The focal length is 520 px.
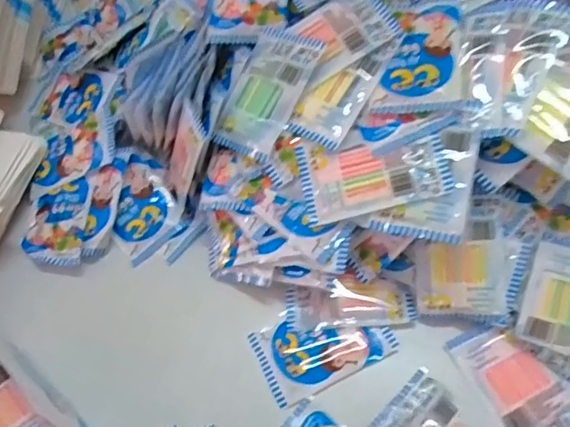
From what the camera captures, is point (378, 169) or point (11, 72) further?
point (11, 72)

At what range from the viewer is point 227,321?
0.569m

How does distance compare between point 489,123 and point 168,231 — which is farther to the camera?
point 168,231

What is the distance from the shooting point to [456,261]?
403 mm

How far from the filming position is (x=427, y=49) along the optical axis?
0.380 m

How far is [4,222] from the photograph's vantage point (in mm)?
457

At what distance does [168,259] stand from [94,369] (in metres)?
0.140

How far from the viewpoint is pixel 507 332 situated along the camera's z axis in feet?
1.309

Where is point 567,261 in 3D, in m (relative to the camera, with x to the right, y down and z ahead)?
(0.212, 0.036, 0.388)

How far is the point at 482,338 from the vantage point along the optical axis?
40.4 cm

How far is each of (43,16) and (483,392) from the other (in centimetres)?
56.7

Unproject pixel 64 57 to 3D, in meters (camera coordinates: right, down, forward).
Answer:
(-0.235, -0.167, 0.553)

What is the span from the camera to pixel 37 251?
458 millimetres

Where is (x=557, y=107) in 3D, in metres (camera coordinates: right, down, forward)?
(0.187, -0.073, 0.356)

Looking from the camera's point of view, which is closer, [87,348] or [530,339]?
[530,339]

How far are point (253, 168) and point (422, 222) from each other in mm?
137

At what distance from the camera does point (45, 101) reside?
1.747 ft

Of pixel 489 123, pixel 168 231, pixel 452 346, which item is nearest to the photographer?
pixel 489 123

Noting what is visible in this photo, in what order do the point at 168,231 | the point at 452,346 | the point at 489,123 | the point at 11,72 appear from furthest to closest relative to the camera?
the point at 11,72 > the point at 168,231 > the point at 452,346 > the point at 489,123

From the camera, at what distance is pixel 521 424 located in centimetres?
37.8

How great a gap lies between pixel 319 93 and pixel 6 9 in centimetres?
32.5

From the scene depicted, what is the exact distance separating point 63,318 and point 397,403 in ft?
0.980

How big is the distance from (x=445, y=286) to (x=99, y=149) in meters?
0.323
